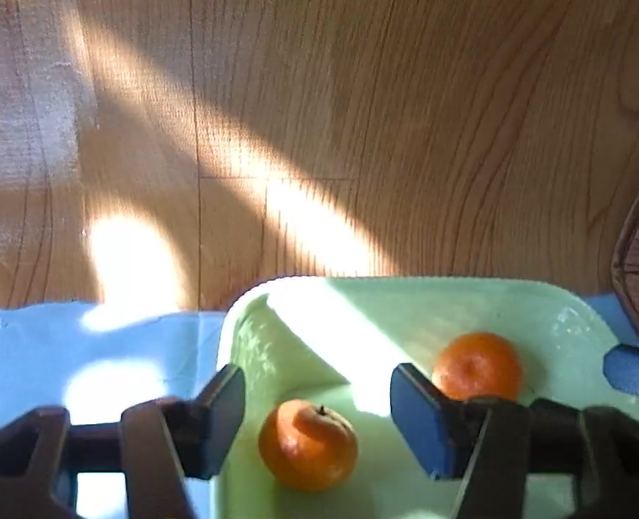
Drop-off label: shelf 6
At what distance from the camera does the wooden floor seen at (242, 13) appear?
216mm
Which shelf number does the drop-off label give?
Shelf 6
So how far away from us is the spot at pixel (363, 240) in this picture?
317mm
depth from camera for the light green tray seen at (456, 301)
238mm
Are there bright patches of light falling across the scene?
Yes, there are
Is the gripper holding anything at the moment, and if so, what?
Nothing, it looks empty
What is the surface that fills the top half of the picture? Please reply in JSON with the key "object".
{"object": "wood-grain floor or tabletop"}
